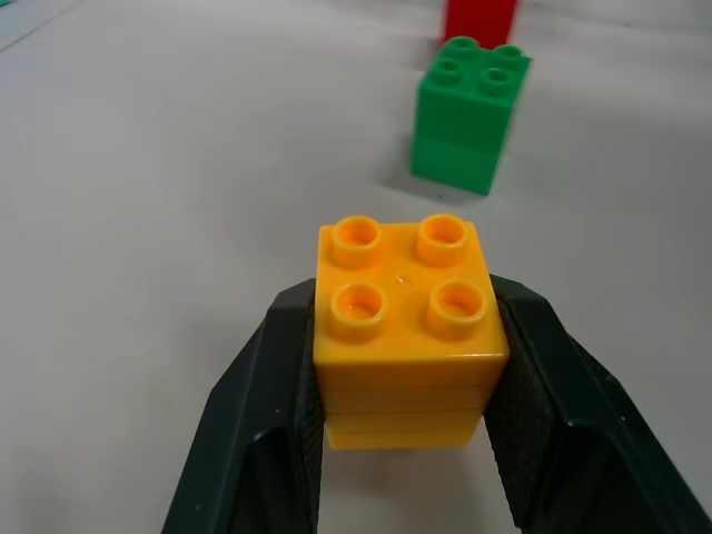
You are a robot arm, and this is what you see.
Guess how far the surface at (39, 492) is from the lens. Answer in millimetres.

103 millimetres.

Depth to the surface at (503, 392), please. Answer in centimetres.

7.4 centimetres.

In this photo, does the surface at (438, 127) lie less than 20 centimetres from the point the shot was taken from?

Yes.

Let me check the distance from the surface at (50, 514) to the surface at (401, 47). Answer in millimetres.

230 millimetres.

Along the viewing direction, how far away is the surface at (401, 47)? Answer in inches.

8.8 inches.

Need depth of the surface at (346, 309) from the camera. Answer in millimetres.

76 millimetres.

